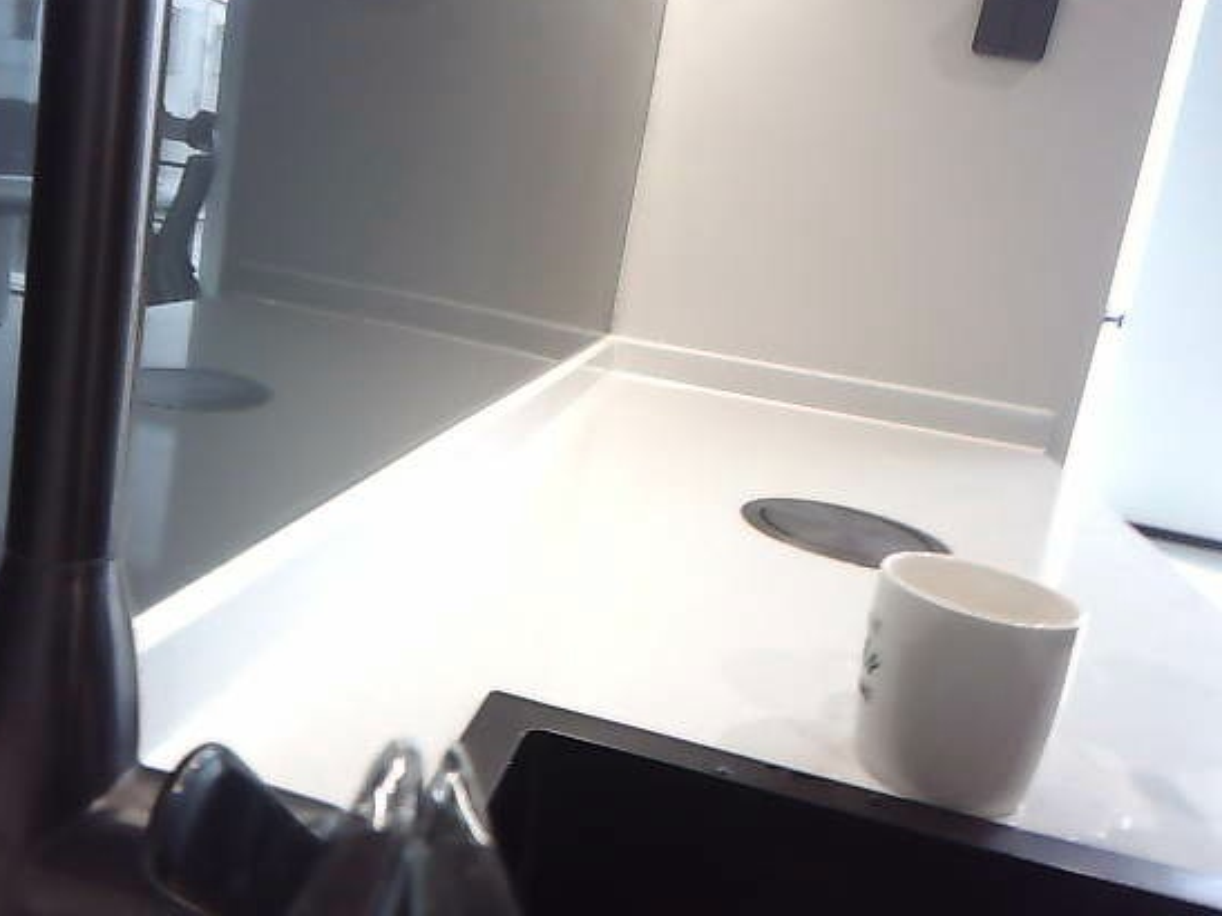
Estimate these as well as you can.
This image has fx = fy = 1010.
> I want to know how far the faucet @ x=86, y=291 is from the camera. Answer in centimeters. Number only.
21.2
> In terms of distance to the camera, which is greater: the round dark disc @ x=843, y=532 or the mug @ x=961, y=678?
round dark disc
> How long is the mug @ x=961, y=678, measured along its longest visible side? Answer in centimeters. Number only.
12.0
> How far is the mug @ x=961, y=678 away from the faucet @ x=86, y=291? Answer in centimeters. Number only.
38.6
